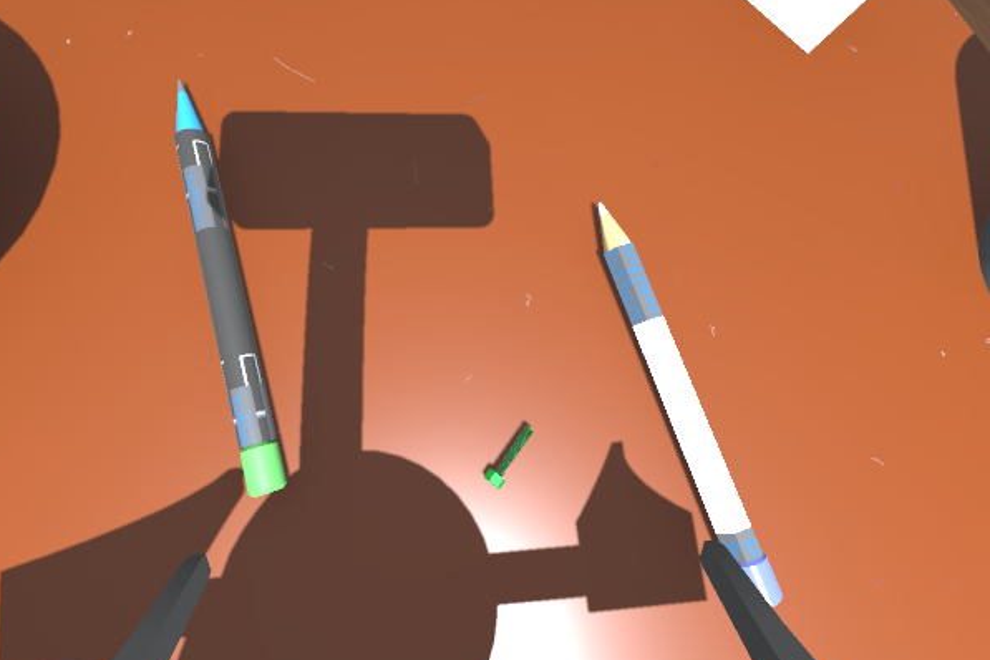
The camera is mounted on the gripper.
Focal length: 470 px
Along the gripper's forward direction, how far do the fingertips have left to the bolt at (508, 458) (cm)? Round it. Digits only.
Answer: 3
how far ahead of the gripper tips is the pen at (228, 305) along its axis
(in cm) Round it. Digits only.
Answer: 5
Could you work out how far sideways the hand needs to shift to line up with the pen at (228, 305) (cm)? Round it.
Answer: left: 6
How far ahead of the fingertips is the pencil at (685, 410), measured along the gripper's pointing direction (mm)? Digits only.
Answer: 39
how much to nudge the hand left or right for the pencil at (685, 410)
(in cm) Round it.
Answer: right: 6
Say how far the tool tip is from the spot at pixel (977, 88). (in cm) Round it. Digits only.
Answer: 25
